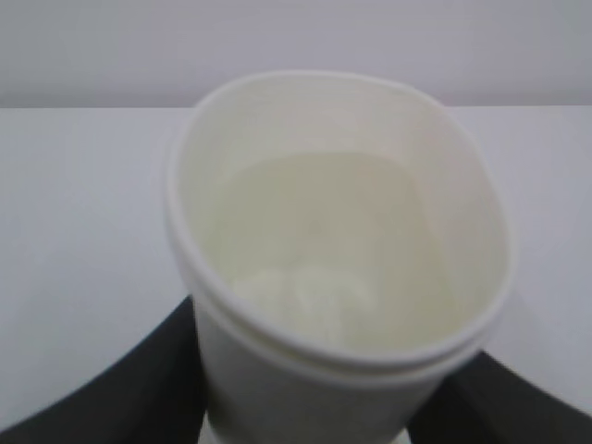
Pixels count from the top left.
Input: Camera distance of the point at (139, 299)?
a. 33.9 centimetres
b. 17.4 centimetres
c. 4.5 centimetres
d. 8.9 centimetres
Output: b. 17.4 centimetres
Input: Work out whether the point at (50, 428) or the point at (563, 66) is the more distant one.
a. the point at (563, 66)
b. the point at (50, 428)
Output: a. the point at (563, 66)
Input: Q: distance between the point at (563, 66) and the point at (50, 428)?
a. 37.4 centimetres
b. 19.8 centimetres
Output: a. 37.4 centimetres
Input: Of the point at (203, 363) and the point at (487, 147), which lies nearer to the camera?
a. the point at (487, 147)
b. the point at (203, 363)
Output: b. the point at (203, 363)
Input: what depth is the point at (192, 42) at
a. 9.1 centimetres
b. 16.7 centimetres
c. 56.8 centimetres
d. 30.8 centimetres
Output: d. 30.8 centimetres
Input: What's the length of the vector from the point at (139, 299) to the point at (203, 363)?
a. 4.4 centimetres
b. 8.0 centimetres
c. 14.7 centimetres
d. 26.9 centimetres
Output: b. 8.0 centimetres
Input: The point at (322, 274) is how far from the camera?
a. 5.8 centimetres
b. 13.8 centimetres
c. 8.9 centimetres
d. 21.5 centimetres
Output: b. 13.8 centimetres
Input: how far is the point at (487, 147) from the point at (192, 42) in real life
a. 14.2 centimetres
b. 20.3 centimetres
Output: b. 20.3 centimetres
